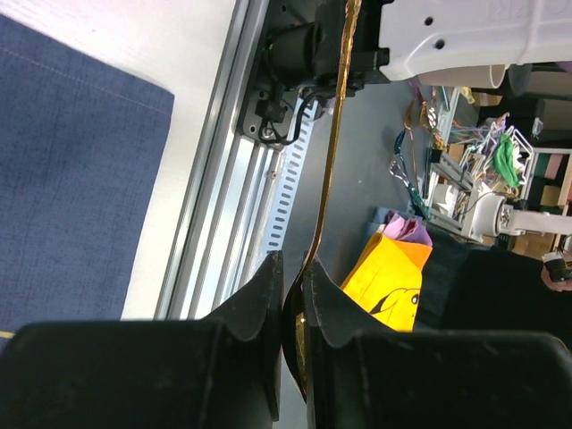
What's nearer the camera in this picture, the surface at (x=11, y=315) or the surface at (x=517, y=304)?
surface at (x=11, y=315)

Say how far the surface at (x=312, y=45) is from the surface at (x=11, y=315). Measure in inches. Digits only.
13.8

What's nearer the camera in this picture, the surface at (x=152, y=253) or the surface at (x=537, y=160)?
surface at (x=152, y=253)

